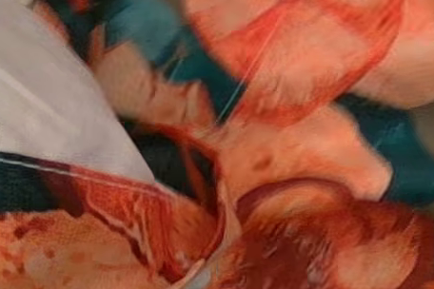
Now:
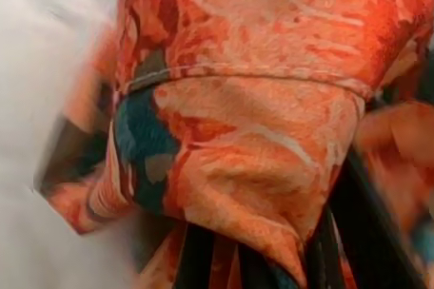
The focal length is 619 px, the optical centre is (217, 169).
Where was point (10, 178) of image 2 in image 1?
out of view
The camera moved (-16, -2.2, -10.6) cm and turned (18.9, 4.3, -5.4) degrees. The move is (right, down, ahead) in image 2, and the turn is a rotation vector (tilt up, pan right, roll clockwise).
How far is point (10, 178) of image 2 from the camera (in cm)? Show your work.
Match in image 1: out of view, so can't triangulate
Depth ≈ 30.5 cm
